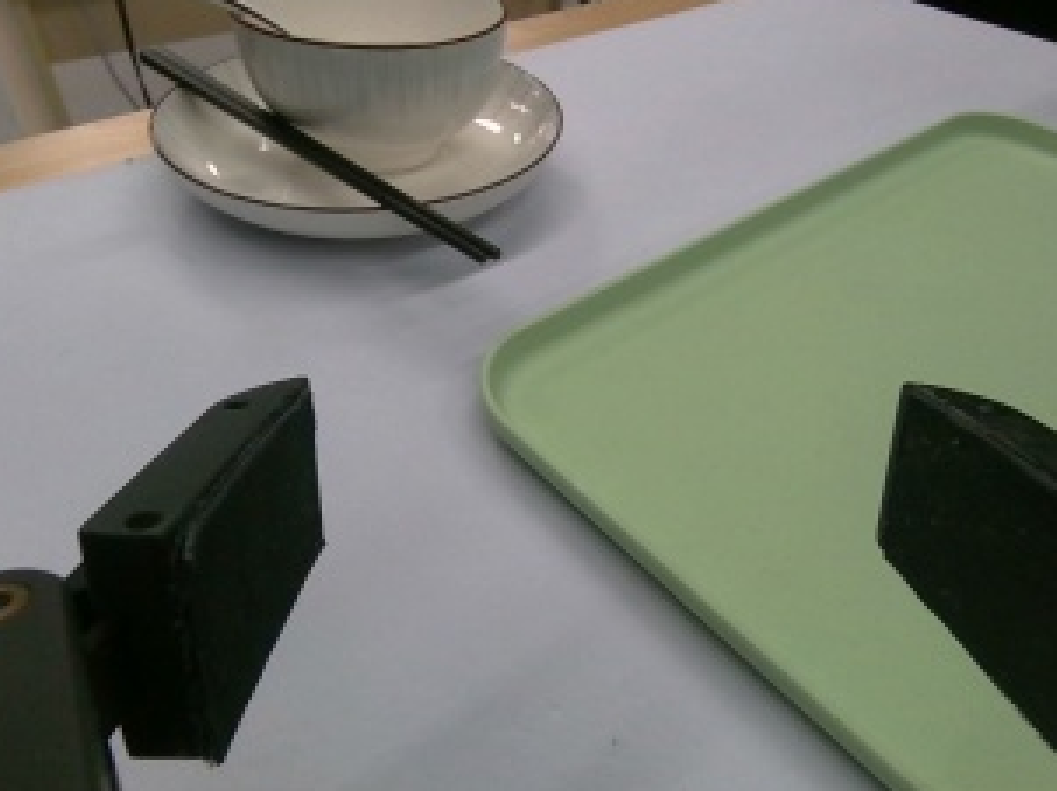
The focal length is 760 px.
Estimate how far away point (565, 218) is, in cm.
34.5
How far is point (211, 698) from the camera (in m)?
0.071
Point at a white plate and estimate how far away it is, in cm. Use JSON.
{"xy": [211, 155], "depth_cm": 34.4}
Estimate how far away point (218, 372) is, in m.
0.259
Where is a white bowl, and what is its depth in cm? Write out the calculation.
Location: (379, 71)
Opposite edges: (253, 82), (495, 82)
Size in pixels = 495 - 253 = 242 px
Actual size ≈ 9.9 cm
Distance = focal length × actual size / size in pixels = 760 × 9.9 / 242 = 31.1 cm
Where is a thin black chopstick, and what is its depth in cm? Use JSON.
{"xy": [166, 64], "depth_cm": 33.3}
